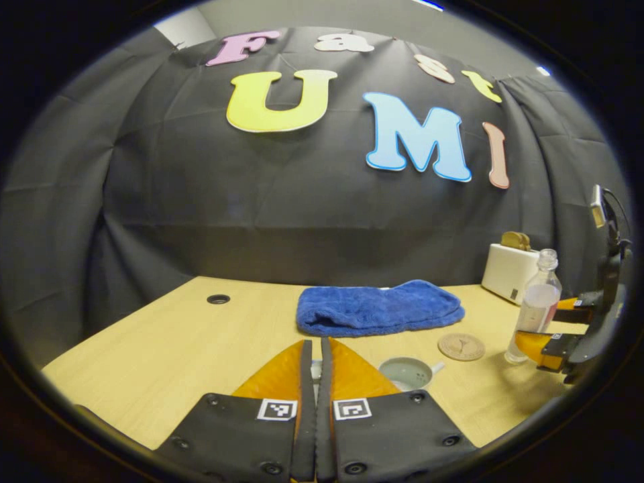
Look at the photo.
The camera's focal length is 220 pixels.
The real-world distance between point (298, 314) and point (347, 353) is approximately 299 millimetres.
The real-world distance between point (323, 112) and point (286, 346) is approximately 666 millimetres.
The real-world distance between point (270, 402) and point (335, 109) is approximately 722 millimetres.
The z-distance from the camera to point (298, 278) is 616 millimetres.
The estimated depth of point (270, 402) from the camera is 59 millimetres.
